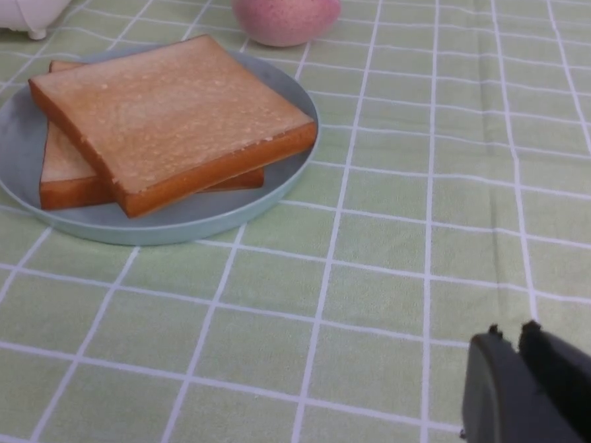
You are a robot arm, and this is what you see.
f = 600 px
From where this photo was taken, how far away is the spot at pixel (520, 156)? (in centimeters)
36.5 cm.
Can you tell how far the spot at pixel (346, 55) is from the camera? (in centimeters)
The depth is 45.7 cm.
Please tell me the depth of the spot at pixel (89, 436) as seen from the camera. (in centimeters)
Roughly 22.5 cm.
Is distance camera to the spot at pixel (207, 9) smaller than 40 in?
yes
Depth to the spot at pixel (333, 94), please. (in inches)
Depth: 16.3 in.
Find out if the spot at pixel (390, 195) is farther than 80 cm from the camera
no
